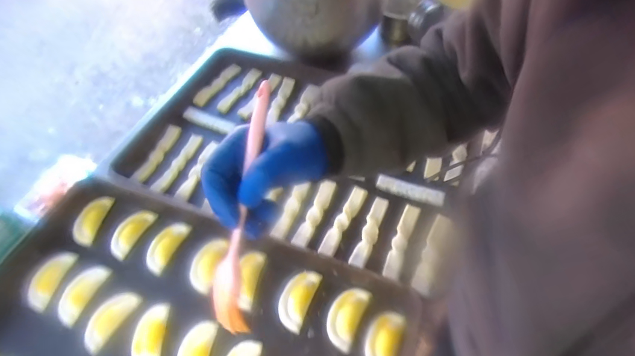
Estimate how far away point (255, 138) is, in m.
0.314
